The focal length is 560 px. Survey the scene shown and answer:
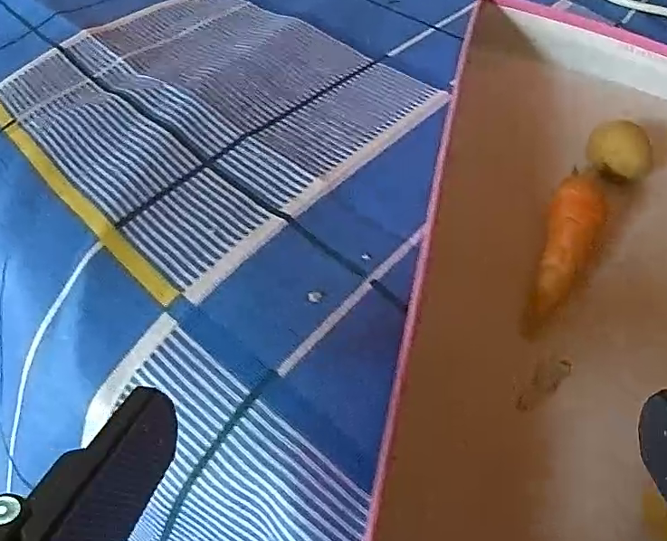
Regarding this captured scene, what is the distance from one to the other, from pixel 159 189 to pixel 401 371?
0.118 m

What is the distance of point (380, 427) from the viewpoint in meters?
0.146

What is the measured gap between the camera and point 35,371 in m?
0.175

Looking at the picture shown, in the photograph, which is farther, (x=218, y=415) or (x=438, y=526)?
(x=218, y=415)

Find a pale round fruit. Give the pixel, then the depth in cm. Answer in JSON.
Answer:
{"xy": [619, 146], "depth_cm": 19.3}

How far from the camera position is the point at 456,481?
137 mm

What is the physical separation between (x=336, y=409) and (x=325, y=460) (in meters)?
0.015

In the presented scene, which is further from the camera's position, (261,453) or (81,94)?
(81,94)

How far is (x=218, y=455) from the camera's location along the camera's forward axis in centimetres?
14.7

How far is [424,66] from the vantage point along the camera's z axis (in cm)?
25.4

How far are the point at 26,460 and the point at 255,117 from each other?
169mm

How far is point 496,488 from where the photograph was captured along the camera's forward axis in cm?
13.6

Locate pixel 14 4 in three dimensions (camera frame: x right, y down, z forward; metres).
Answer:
(-0.213, -0.164, 0.287)

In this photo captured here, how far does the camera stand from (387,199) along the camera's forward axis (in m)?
0.196

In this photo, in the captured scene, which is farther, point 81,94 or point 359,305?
point 81,94

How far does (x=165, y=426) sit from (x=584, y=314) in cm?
13.2

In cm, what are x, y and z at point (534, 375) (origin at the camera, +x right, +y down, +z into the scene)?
(5.9, 3.2, 15.6)

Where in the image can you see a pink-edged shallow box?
(446, 179)

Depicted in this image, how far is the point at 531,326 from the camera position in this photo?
16.6 cm

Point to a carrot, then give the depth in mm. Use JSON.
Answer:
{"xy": [568, 243], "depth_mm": 168}
